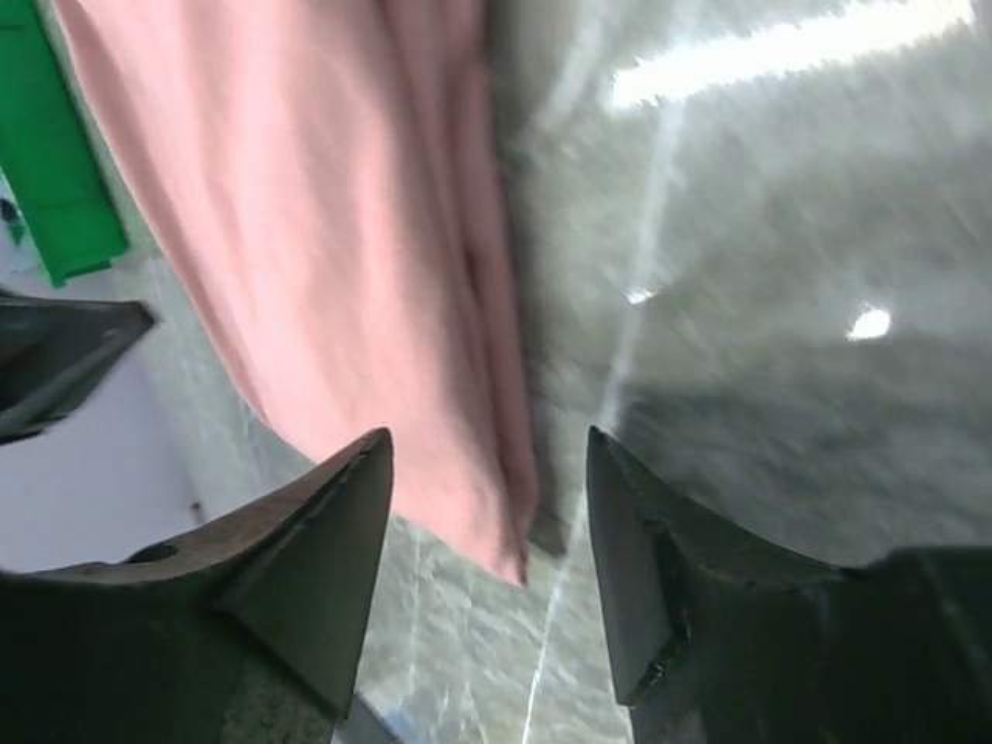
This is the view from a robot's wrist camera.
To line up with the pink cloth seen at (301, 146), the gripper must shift left.
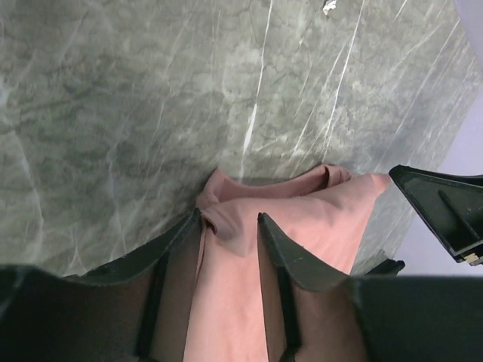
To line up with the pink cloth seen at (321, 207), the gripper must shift right.
